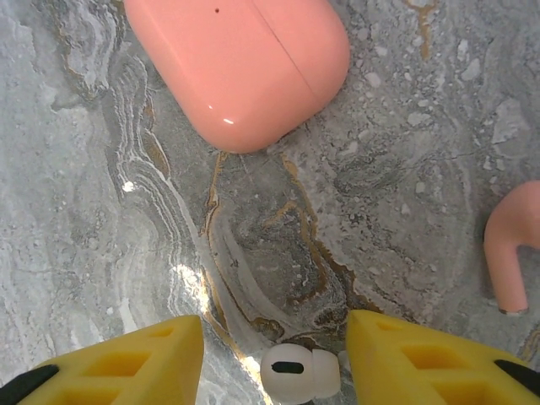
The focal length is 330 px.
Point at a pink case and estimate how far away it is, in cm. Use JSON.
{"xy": [250, 67], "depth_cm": 7.6}
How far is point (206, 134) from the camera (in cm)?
8.5
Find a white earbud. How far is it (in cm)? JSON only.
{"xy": [297, 375], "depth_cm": 9.4}
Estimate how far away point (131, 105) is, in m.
0.11
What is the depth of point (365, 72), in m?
0.09
